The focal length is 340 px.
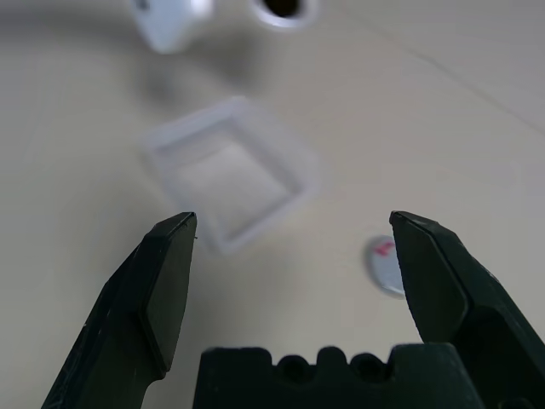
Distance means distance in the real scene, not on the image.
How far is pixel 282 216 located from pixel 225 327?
10.5 cm

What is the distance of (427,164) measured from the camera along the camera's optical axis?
0.352 metres

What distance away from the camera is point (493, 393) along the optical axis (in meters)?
0.074

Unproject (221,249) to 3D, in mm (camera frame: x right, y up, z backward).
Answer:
(-35, -35, -261)

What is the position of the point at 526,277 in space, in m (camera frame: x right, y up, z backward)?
(0.225, -0.063, -0.286)

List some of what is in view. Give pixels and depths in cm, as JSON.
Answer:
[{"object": "box", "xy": [229, 175], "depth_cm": 30.9}]

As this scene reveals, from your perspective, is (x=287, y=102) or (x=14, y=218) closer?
(x=14, y=218)

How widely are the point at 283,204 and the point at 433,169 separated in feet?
0.562

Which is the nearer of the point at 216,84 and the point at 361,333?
the point at 361,333

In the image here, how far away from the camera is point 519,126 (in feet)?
1.366

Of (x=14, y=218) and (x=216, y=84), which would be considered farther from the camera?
(x=216, y=84)

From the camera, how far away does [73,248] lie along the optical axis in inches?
9.59

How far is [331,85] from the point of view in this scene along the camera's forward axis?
16.29 inches

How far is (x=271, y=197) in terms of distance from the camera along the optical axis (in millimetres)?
301

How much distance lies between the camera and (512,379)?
70 mm

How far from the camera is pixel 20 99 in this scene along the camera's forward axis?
1.077ft

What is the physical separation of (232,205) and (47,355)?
6.43 inches
